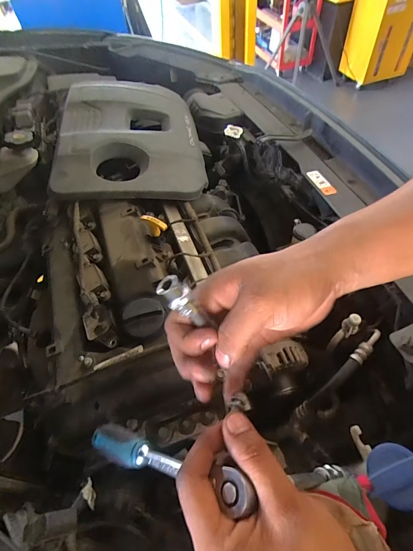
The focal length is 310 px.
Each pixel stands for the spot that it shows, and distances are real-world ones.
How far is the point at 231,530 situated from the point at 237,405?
0.071 m

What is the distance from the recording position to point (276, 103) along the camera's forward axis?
2.673 ft

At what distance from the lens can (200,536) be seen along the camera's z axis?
176 mm

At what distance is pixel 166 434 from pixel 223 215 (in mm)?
424

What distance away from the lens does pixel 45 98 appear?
0.889 metres

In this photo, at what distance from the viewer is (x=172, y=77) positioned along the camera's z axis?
40.75 inches

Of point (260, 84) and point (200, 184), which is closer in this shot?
point (200, 184)

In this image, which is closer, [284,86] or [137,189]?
[137,189]

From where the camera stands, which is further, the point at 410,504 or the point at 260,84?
the point at 260,84

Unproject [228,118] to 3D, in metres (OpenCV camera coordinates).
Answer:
(0.058, -0.409, 0.816)

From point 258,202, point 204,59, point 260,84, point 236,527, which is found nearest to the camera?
point 236,527

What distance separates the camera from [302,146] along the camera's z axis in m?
0.692

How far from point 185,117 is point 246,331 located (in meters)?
0.752

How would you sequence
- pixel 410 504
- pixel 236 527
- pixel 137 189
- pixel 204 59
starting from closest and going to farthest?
pixel 236 527 < pixel 410 504 < pixel 137 189 < pixel 204 59

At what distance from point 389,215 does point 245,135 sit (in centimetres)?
59.4

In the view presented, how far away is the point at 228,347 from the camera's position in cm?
22.3

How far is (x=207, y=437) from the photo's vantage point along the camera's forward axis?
21.5 centimetres

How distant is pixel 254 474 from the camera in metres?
0.188

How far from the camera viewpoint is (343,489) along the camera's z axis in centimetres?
27.1

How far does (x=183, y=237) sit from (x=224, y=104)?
464mm

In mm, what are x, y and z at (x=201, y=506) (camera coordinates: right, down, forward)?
(-3, 136, 184)

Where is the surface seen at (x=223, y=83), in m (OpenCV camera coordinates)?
(0.050, -0.565, 0.921)

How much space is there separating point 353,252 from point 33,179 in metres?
0.839
